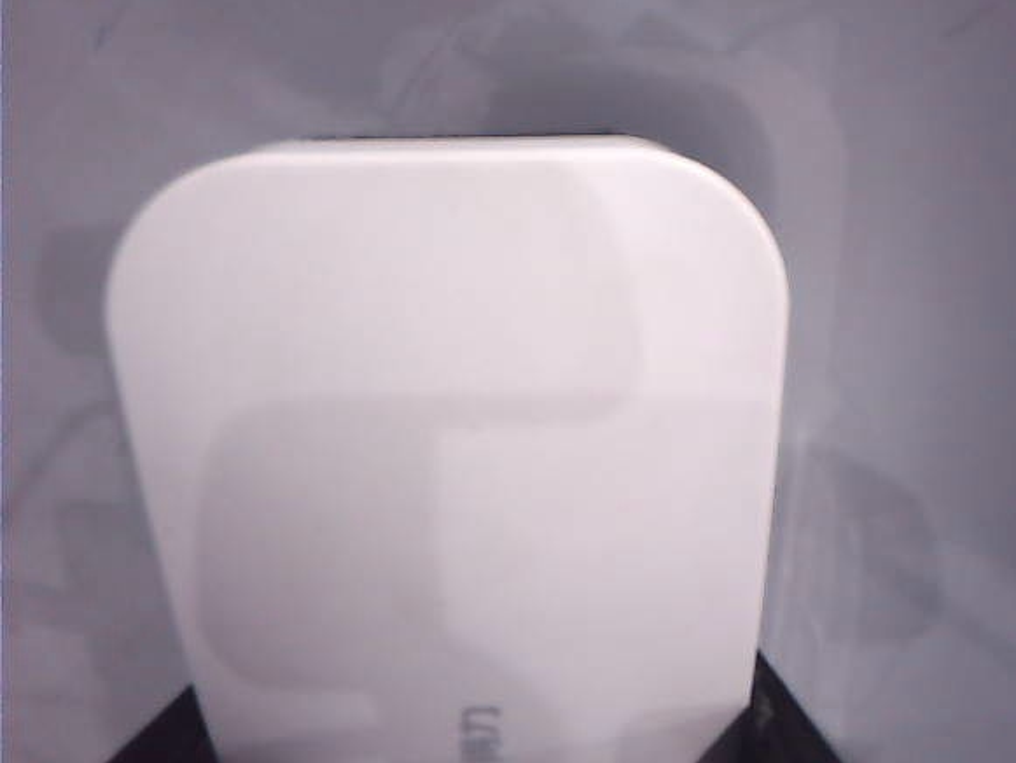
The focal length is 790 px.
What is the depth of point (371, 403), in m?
0.07
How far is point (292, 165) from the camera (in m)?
0.07
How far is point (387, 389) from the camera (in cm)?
7.3
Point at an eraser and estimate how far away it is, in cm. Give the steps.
Pixel: (457, 462)
Endpoints: (135, 464), (775, 464)
Size in the image = 775 − 135 = 640 px
True size ≈ 6.0 cm
Depth = focal length × true size ÷ size in the image = 790 × 6.0 ÷ 640 = 7.4 cm
